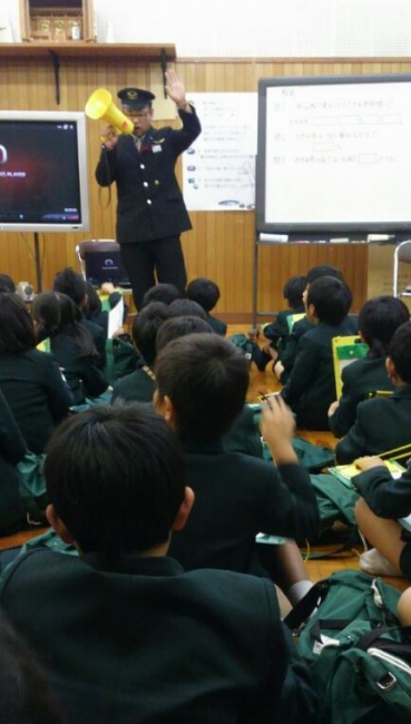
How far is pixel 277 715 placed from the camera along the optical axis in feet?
3.64

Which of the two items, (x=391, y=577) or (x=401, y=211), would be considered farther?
(x=401, y=211)

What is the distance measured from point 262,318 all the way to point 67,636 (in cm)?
633

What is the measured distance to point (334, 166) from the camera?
254 inches

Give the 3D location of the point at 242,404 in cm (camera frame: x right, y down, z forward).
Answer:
(8, 9, 178)

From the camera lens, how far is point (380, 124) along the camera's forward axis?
21.0 ft

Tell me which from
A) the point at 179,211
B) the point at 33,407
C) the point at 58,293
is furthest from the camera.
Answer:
the point at 179,211

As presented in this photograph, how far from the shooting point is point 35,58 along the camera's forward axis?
6.94m

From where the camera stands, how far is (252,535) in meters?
1.70

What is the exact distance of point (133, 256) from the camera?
5.06m

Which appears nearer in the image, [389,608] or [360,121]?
[389,608]

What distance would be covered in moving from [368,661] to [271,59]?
20.7 feet

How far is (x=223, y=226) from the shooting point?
23.5 feet

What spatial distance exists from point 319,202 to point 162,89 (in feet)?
5.20

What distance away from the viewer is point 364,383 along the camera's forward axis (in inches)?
121

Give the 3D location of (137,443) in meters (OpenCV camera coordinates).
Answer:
(-0.09, 0.11, 1.10)

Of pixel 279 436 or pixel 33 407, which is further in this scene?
pixel 33 407

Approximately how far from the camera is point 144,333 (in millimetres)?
3038

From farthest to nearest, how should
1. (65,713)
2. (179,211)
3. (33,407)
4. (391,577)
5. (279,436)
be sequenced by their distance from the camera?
(179,211), (33,407), (391,577), (279,436), (65,713)

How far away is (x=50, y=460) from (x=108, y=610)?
25cm

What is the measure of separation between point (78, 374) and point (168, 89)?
1722 millimetres

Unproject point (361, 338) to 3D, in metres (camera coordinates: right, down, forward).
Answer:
(0.63, -0.09, 3.41)

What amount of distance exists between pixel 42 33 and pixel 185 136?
8.03 feet
